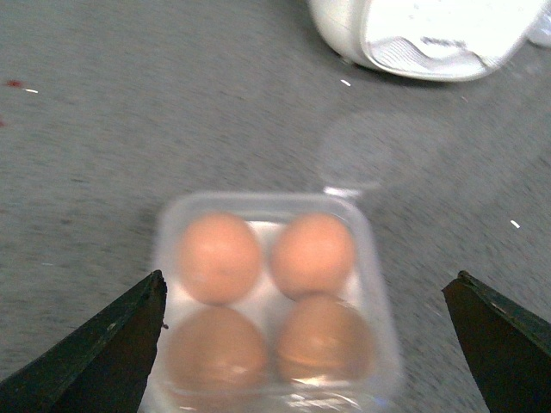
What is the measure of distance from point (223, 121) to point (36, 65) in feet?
0.536

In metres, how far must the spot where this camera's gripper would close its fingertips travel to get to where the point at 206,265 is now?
0.069

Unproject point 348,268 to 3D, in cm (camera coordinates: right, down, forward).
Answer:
(4.0, 3.0, 18.6)

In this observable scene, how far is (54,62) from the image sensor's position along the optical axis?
28.6 centimetres

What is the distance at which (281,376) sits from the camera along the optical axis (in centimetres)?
15.2

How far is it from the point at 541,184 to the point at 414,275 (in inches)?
6.23

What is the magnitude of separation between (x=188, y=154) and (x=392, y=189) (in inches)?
5.90

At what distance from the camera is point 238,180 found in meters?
0.239

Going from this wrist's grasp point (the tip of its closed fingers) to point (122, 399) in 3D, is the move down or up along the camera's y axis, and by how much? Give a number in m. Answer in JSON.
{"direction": "down", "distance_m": 0.022}

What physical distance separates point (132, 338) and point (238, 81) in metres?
0.267

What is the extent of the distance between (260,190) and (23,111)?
18.4 centimetres

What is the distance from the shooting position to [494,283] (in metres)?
0.215

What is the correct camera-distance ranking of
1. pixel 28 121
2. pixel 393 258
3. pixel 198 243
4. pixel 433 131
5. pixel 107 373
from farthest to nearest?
pixel 433 131 → pixel 28 121 → pixel 393 258 → pixel 198 243 → pixel 107 373

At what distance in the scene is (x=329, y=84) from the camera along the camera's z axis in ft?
1.044

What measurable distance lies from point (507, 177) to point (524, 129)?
0.261 ft

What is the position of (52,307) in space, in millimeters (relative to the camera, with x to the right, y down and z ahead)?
(-112, 48, 172)

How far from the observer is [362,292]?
0.653 ft

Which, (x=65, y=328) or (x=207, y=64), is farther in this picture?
(x=207, y=64)

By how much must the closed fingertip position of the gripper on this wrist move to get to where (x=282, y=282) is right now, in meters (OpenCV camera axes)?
(-0.005, 0.015, 0.077)

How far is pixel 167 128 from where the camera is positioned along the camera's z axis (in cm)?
25.9

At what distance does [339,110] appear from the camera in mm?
299

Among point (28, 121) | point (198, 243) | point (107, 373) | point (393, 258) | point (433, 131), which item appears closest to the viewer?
point (107, 373)

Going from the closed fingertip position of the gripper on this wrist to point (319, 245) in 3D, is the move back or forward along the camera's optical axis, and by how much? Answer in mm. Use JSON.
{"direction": "forward", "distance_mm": 76}

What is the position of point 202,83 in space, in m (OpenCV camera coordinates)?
(-0.062, -0.111, 0.296)

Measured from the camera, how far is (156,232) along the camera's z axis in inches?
8.10

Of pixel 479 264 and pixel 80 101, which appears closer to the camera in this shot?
pixel 479 264

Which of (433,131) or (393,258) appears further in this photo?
(433,131)
